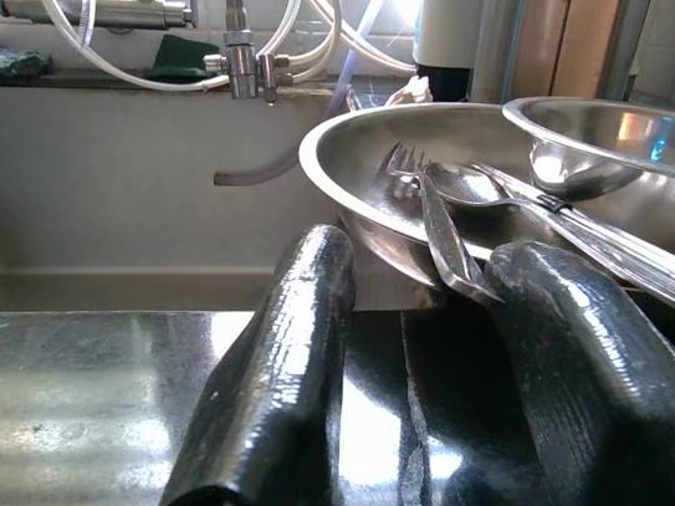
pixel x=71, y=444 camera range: 10.6 cm
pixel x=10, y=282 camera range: 62.7 cm
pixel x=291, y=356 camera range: 6.1 cm
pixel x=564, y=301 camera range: 6.9 cm
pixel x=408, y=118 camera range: 25.2 cm
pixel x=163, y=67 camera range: 54.0 cm
